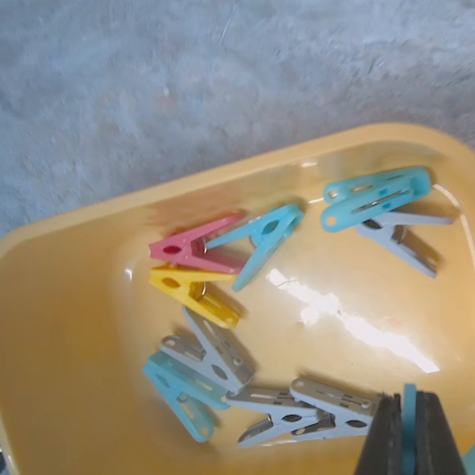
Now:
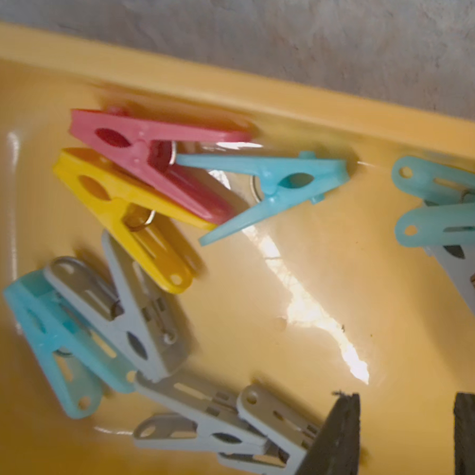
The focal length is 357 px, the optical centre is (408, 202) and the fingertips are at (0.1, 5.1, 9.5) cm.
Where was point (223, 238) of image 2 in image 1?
[248, 283]
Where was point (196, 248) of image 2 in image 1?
[235, 297]
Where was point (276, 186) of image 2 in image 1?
[261, 235]
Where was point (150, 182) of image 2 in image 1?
[196, 265]
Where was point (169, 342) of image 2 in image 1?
[238, 364]
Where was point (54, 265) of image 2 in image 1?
[164, 342]
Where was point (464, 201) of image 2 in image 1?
[364, 192]
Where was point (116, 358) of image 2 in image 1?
[213, 390]
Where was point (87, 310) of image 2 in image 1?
[187, 360]
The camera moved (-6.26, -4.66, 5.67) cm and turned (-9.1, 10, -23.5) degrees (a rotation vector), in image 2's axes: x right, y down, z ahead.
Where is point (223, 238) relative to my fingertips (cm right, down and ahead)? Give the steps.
Match in image 1: (248, 283)
Lens distortion: small
With the camera's turn undone = (248, 283) rotated by (9.1, -10, 23.5) degrees = (159, 142)
Shift in y = 142 - 238 = -96 px
Pixels from centre = 142 - 202 = -60 px
Depth = (focal length * move down - pixels from centre * move ahead) / shift = (357 * (-4.66) - (-60) * 5.67) / (-96) = (-1663.62 - (-340.2)) / (-96) = -1323.42 / (-96) = 13.8 cm
Right of the camera = (x - centre x) * depth / focal length = (223 - 408) * 13.8 / 357 = -7.2 cm
Down from the camera = (y - centre y) * depth / focal length = (238 - 202) * 13.8 / 357 = 1.4 cm
Offset = (right, down, depth) - fingertips = (-7.2, 1.4, 13.8) - (0.1, 5.1, 9.5) = (-7.3, -3.7, 4.3) cm
Between the fingers? no
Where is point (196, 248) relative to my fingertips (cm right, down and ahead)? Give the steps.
Match in image 1: (235, 297)
Lens distortion: small
With the camera's turn undone = (235, 297) rotated by (9.1, -10, 23.5) degrees = (140, 150)
Shift in y = 150 - 248 = -98 px
Pixels from centre = 150 - 202 = -52 px
Depth = (focal length * move down - pixels from centre * move ahead) / shift = (357 * (-4.66) - (-52) * 5.67) / (-98) = (-1663.62 - (-294.84)) / (-98) = -1368.78 / (-98) = 14.0 cm
Right of the camera = (x - centre x) * depth / focal length = (196 - 408) * 14.0 / 357 = -8.3 cm
Down from the camera = (y - centre y) * depth / focal length = (248 - 202) * 14.0 / 357 = 1.8 cm
Offset = (right, down, depth) - fingertips = (-8.3, 1.8, 14.0) - (0.1, 5.1, 9.5) = (-8.4, -3.3, 4.5) cm
Between the fingers? no
